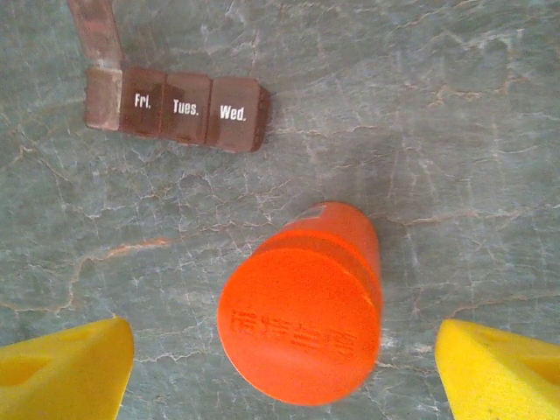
to get centred horizontally in the frame, the open lid at x=94, y=31 needs to go right.
The sideways direction that takes the gripper toward the containers at x=175, y=105 is left.
The vertical direction in the picture that takes the open lid at x=94, y=31 to the containers at x=175, y=105 is down.
